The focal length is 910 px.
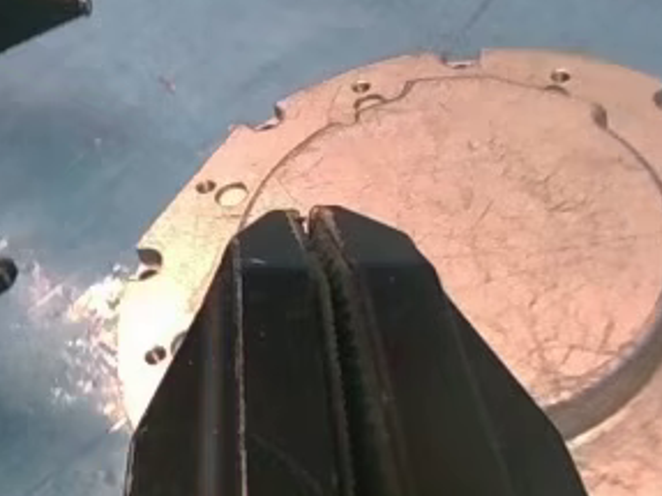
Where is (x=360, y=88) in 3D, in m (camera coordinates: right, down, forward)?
(0.004, -0.024, 0.137)

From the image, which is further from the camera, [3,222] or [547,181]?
[3,222]

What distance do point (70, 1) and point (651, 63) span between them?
0.407 ft

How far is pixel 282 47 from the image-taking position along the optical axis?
22.8 centimetres

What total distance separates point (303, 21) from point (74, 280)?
9.0 centimetres

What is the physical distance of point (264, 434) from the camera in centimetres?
6.5

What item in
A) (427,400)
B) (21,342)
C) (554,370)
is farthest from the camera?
(21,342)

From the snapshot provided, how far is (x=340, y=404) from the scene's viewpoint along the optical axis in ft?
0.230

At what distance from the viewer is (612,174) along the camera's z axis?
0.118m

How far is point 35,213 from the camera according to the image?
0.210 metres

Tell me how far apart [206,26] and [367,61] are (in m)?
0.049

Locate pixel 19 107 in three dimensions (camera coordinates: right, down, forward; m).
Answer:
(-0.084, -0.037, 0.235)

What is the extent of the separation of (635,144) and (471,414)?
0.071m

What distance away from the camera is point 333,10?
233 millimetres

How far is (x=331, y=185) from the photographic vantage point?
0.393 feet

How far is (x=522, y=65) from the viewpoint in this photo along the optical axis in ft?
0.472

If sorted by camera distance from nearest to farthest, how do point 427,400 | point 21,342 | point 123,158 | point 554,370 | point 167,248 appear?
1. point 427,400
2. point 554,370
3. point 167,248
4. point 21,342
5. point 123,158

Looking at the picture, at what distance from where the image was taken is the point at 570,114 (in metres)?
0.125

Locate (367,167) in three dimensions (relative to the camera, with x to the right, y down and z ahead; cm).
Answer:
(0.5, -1.1, 12.2)

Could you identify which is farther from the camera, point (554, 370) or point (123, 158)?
point (123, 158)

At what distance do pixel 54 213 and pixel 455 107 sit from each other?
116 millimetres

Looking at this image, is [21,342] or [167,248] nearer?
[167,248]
